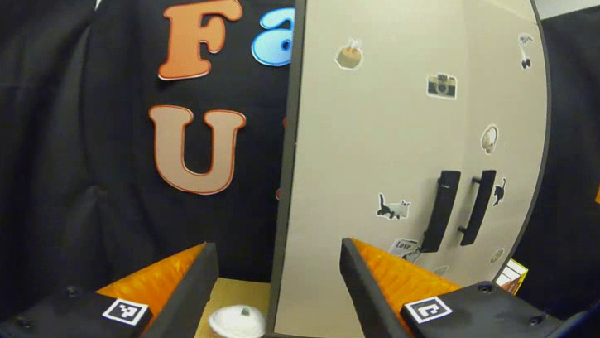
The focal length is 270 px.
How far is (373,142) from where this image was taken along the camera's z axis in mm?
374

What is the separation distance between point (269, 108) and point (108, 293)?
2.372 feet

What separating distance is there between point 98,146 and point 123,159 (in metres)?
0.10

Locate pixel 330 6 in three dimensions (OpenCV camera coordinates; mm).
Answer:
(51, -264, 315)

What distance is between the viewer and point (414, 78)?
34.9 cm

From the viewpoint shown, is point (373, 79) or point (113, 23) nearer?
point (373, 79)

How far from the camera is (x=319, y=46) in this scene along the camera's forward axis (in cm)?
33.2

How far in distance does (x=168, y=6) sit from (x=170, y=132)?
0.49 meters

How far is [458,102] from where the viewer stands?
35.9cm

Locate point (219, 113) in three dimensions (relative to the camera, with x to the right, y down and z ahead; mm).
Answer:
(-236, -180, 736)

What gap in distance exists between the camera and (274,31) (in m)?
0.70

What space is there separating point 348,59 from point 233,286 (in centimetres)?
87.7

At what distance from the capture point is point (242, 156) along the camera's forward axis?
0.78m

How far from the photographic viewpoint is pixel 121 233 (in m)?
0.78

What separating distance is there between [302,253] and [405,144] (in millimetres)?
252

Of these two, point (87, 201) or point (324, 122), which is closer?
point (324, 122)

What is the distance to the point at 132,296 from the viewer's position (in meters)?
0.08

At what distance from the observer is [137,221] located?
0.81 m

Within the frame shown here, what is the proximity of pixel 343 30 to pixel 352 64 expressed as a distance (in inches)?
2.33

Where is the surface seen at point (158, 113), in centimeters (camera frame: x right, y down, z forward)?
(-44.0, -18.1, 72.1)
